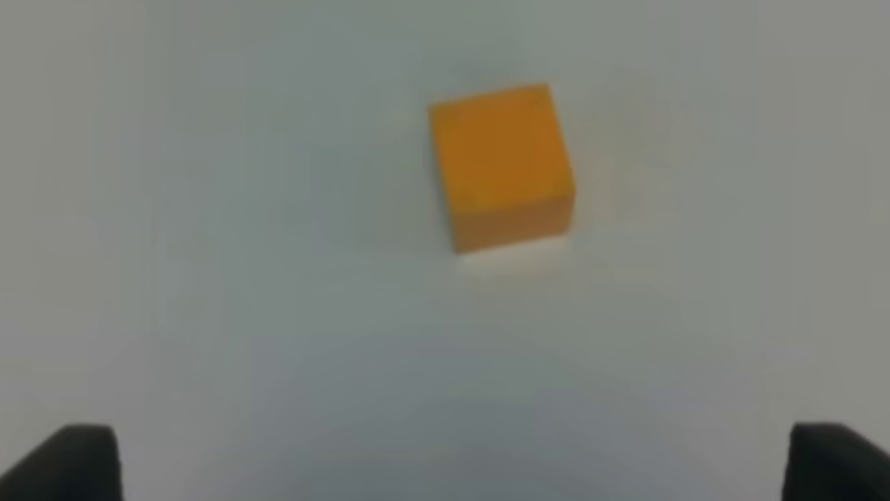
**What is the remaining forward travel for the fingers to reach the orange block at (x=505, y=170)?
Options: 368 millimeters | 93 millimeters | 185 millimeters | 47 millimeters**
185 millimeters

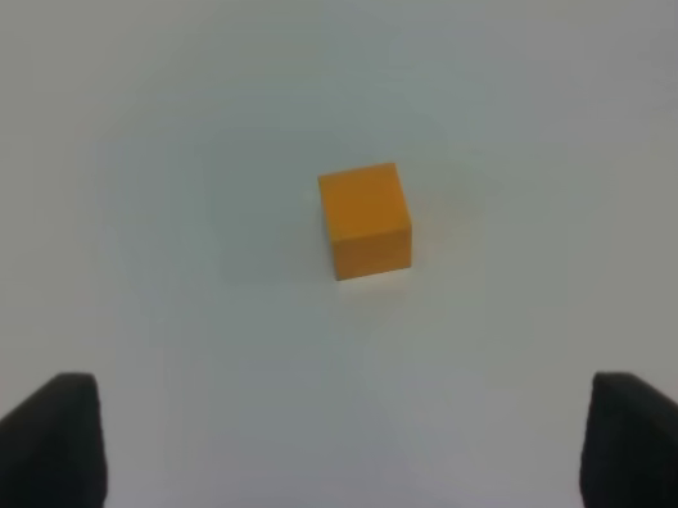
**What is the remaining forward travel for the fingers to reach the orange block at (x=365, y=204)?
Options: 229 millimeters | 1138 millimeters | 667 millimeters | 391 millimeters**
229 millimeters

